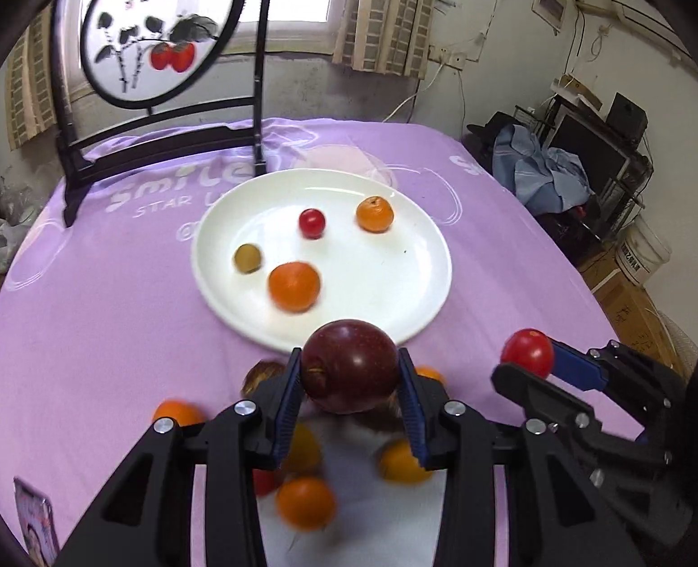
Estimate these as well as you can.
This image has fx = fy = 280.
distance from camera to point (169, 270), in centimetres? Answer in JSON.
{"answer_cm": 24.1}
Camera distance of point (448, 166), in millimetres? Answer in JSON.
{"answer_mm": 457}
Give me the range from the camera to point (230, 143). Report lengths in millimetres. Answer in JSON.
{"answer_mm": 365}
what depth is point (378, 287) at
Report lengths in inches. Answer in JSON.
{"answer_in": 10.6}
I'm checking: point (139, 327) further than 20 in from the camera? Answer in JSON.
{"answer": false}
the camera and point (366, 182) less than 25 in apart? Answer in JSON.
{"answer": true}
